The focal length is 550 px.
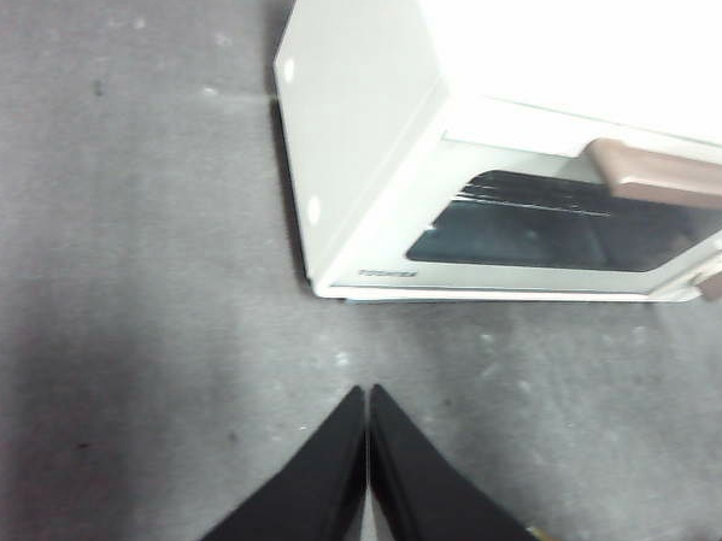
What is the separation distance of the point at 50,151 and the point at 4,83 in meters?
0.062

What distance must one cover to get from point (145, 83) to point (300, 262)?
181 mm

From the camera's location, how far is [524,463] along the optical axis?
375 mm

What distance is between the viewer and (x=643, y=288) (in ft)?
1.477

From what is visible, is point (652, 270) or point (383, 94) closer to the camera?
point (383, 94)

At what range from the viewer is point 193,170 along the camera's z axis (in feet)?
1.282

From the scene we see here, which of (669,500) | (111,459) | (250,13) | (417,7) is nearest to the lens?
(417,7)

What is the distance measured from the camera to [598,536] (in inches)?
14.52

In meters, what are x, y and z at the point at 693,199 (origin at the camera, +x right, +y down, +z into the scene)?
(0.160, -0.034, 0.262)

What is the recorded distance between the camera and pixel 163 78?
0.424 meters

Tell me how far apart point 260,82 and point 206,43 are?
2.16 inches

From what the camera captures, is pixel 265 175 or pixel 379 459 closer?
pixel 379 459

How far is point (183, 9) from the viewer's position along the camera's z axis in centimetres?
47.4

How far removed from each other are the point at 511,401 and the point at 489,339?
4.9 centimetres

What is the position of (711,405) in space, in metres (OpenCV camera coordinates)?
(0.310, 0.120, 0.483)

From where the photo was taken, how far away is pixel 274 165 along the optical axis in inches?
16.68

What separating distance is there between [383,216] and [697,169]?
0.156 m

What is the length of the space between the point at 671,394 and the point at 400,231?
326mm

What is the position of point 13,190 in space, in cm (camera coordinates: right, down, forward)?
(-20.7, -4.7, 33.0)

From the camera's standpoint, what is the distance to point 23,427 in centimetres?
27.1

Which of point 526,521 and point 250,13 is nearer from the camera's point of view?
point 526,521

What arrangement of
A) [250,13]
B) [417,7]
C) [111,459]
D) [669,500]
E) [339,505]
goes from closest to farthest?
1. [339,505]
2. [417,7]
3. [111,459]
4. [669,500]
5. [250,13]

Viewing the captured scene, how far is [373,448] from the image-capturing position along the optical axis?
0.103 meters
